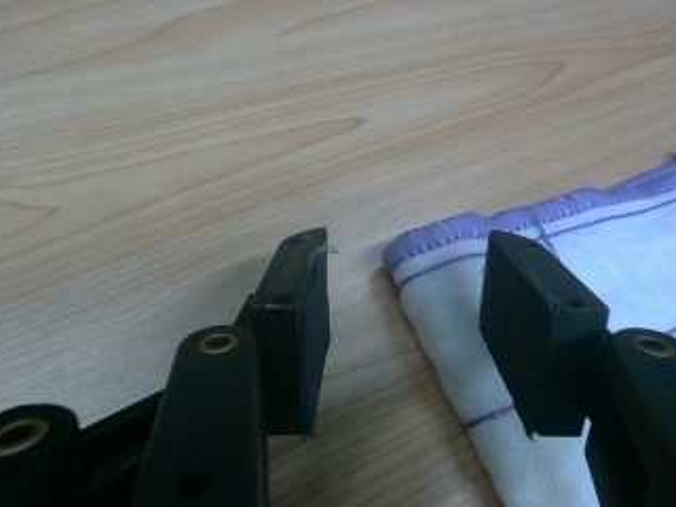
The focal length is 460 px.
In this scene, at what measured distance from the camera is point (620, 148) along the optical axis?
16.5 centimetres

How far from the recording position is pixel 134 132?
0.135 meters

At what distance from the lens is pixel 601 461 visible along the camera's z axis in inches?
2.60

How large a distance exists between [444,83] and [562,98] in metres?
0.050

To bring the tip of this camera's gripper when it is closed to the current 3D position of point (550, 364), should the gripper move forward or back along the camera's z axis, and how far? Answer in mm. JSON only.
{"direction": "back", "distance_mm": 40}

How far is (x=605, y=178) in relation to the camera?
6.15 inches

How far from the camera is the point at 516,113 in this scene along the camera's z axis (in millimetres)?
166

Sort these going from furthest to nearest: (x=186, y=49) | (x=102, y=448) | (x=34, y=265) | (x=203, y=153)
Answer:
(x=186, y=49) → (x=203, y=153) → (x=34, y=265) → (x=102, y=448)

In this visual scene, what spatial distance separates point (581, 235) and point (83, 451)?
125mm

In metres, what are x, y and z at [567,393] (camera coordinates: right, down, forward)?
(0.037, 0.023, 0.072)

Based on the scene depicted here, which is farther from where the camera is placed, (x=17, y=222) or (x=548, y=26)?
(x=548, y=26)

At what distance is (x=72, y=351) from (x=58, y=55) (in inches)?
3.79

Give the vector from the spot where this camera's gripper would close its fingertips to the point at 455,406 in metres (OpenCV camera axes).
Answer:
(0.011, 0.034, -0.004)

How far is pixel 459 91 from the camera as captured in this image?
0.547 ft

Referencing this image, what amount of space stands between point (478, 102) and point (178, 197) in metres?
0.110

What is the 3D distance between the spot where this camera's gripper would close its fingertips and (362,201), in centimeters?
3.1

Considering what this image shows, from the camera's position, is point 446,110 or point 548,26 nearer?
point 446,110

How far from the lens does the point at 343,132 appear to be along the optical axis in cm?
14.8

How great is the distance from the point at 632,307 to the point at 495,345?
0.159 ft

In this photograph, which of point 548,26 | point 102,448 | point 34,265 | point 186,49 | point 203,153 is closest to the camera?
point 102,448

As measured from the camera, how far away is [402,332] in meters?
0.117

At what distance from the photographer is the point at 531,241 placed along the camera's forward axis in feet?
0.294

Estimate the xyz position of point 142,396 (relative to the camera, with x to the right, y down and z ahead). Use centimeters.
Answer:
(-4.2, 3.1, 10.1)

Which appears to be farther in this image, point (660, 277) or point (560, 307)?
point (660, 277)

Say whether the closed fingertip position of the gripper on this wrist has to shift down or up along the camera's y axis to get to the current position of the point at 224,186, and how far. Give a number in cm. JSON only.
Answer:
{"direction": "up", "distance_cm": 2.1}

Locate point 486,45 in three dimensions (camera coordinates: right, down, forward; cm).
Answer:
(6.1, -8.5, 18.4)

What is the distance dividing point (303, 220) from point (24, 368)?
72mm
